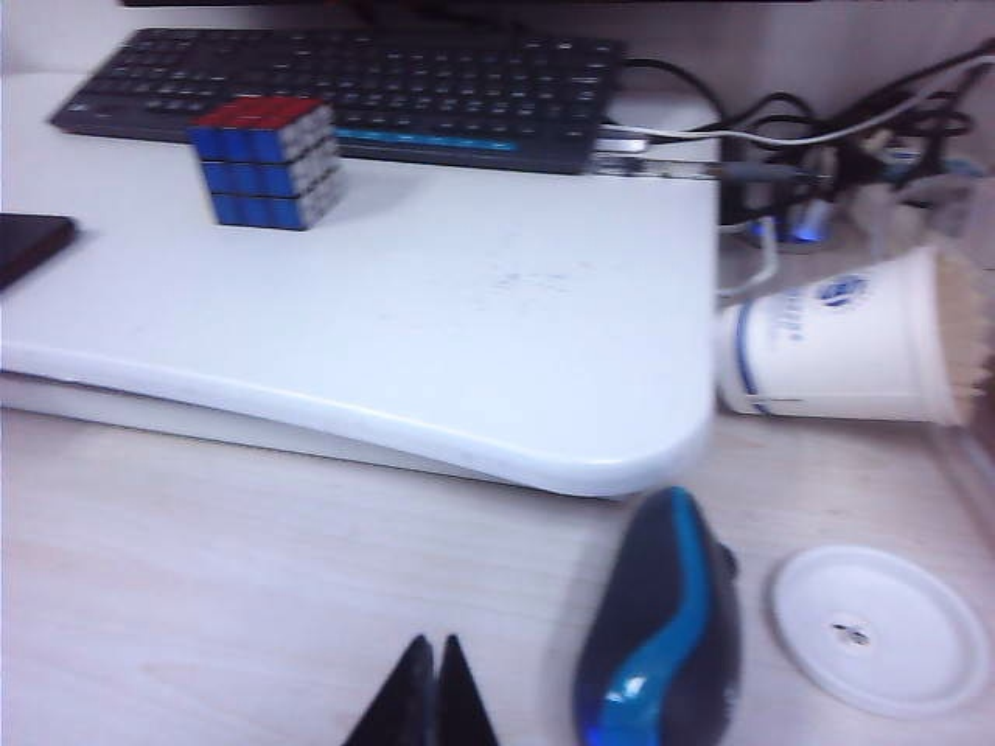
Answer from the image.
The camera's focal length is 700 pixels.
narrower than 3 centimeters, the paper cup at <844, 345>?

No

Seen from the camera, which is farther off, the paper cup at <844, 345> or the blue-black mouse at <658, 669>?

The paper cup

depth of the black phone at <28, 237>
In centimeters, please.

38.8 centimeters

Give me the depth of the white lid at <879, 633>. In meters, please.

0.253 meters

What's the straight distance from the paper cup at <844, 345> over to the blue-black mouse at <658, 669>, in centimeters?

16.9 centimeters

